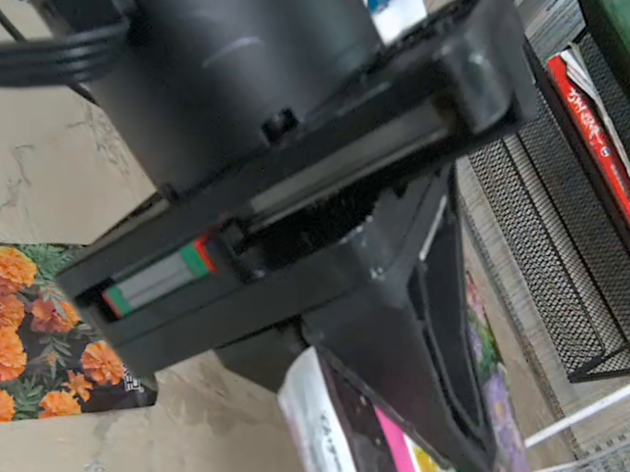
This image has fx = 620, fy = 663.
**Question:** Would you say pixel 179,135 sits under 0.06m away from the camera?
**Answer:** No

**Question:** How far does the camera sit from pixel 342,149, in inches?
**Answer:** 3.9

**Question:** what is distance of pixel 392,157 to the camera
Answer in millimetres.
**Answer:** 102

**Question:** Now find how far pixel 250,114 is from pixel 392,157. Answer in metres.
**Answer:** 0.024

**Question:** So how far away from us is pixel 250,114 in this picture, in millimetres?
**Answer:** 104

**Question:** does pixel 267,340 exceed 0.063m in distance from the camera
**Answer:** Yes

